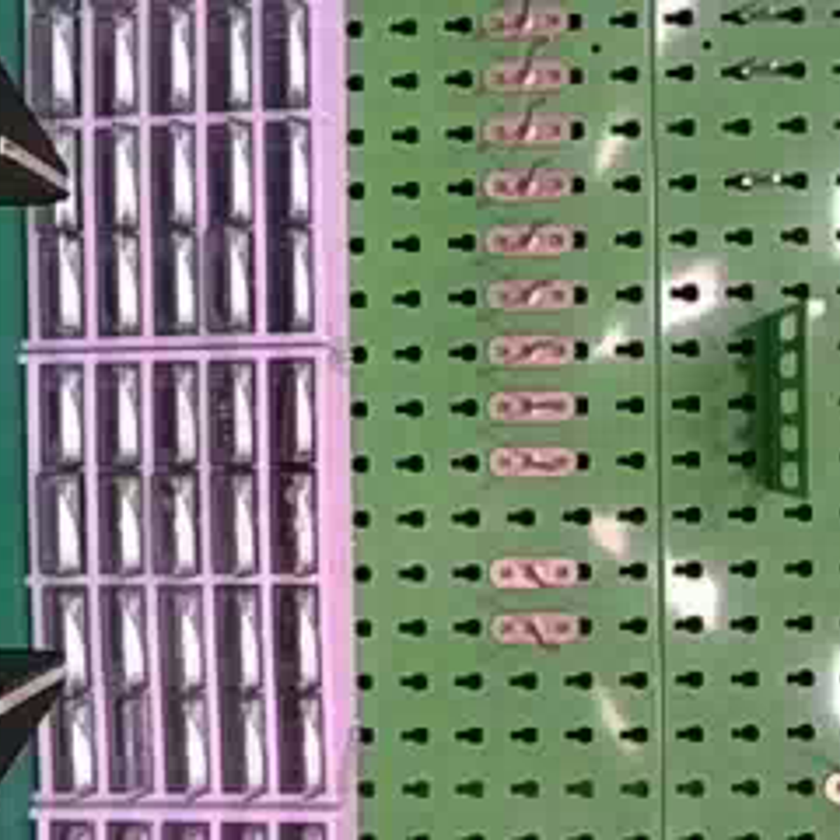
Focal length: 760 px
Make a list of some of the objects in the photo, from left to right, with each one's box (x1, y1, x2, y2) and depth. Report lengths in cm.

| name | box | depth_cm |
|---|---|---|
| pink plastic clip | [483, 168, 574, 203] | 67.9 |
| pink plastic clip | [483, 112, 578, 147] | 67.9 |
| pink plastic clip | [486, 224, 578, 259] | 68.0 |
| pink plastic clip | [486, 60, 574, 94] | 67.9 |
| pink plastic clip | [490, 556, 581, 592] | 68.0 |
| pink plastic clip | [490, 448, 578, 480] | 67.9 |
| pink plastic clip | [490, 392, 578, 424] | 67.9 |
| pink plastic clip | [490, 336, 578, 368] | 67.9 |
| pink plastic clip | [490, 280, 578, 312] | 68.0 |
| pink plastic clip | [494, 612, 581, 648] | 67.8 |

